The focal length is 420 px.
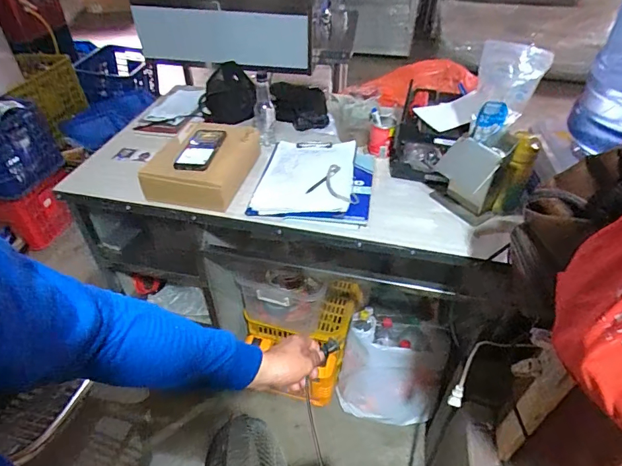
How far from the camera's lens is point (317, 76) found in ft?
7.250

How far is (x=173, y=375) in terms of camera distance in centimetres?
46.4

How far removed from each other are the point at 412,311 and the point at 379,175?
538 mm

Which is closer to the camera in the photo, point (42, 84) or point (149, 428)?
point (149, 428)

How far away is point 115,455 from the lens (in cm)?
133.9

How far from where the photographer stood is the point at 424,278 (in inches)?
37.29

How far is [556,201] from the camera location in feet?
1.825

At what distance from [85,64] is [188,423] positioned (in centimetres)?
179.5

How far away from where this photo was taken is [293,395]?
1447mm

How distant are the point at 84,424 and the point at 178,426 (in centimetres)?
31.7

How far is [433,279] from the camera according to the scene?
945 mm

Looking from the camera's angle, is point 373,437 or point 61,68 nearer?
point 373,437

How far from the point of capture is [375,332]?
1.391 meters

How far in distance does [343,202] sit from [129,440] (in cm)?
110.0

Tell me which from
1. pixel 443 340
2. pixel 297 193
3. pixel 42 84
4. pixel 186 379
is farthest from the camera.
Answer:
pixel 42 84

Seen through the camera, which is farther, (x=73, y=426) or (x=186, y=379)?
(x=73, y=426)

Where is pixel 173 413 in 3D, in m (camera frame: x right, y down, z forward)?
(-0.466, 0.613, 1.411)

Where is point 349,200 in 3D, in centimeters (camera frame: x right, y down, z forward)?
(8.8, -7.4, 93.5)

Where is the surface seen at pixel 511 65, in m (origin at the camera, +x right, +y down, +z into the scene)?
(0.386, -0.323, 0.799)

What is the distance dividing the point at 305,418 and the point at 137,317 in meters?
1.142

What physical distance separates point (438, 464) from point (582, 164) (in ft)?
3.203

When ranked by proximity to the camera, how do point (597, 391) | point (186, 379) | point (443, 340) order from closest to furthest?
point (597, 391)
point (186, 379)
point (443, 340)

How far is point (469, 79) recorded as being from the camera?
5.019ft
